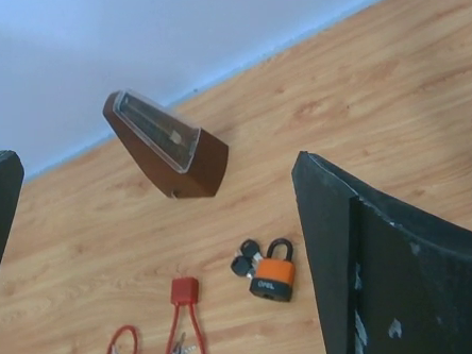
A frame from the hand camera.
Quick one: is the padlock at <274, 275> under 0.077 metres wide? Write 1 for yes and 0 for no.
1
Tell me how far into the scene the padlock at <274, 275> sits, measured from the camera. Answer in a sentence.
The distance from the camera to the padlock at <274, 275> comes out to 0.518 metres.
